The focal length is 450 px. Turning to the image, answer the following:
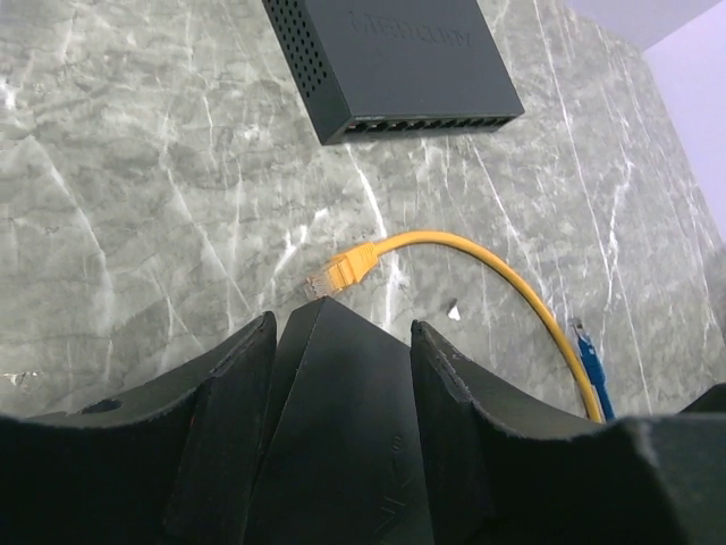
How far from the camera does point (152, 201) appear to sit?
0.153 meters

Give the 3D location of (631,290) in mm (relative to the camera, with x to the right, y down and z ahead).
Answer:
(229, 12, 374)

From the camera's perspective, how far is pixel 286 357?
0.469ft

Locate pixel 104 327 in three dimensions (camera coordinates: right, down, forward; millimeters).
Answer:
(-78, 16, 133)

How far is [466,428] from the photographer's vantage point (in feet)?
0.246

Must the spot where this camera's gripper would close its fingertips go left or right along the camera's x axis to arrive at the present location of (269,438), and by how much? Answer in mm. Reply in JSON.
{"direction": "left", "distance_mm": 20}

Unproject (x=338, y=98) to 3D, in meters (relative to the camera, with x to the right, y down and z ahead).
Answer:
(-0.010, -0.077, 0.192)

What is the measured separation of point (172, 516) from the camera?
0.231 feet

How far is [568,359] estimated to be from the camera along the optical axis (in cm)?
27.9

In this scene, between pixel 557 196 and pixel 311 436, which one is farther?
pixel 557 196

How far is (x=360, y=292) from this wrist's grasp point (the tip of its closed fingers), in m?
0.049

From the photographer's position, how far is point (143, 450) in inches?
2.33

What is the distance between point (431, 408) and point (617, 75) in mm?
589

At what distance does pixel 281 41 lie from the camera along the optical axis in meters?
0.209

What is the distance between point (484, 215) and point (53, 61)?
0.726 ft

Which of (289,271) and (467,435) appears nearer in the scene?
(467,435)

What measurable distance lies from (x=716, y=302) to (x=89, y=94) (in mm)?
627

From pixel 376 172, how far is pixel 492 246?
0.297ft

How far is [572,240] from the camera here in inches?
13.19

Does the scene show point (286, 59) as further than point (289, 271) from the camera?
Yes

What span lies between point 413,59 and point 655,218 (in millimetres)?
374

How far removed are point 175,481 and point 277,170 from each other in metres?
0.142

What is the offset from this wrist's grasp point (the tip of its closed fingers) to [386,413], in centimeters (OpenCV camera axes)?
(1.4, 2.9, 0.1)

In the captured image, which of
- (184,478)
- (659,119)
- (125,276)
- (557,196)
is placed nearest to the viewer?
(184,478)

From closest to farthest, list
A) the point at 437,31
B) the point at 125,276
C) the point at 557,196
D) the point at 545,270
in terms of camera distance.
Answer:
the point at 125,276 → the point at 437,31 → the point at 545,270 → the point at 557,196

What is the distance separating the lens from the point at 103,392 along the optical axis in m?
0.128

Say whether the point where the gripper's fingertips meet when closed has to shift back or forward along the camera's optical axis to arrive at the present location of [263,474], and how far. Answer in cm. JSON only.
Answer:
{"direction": "back", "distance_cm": 3.0}
